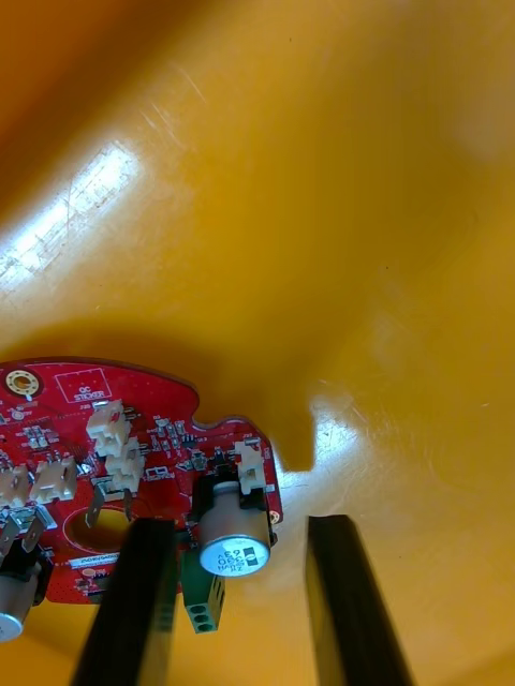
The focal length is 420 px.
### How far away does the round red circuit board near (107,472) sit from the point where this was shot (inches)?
3.6 in

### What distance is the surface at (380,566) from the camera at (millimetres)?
134 mm

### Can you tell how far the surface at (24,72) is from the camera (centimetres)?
7.0 cm

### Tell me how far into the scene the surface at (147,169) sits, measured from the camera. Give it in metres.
0.084 m

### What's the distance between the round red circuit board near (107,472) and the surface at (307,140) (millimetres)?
81 mm

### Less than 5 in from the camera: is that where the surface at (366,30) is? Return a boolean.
true

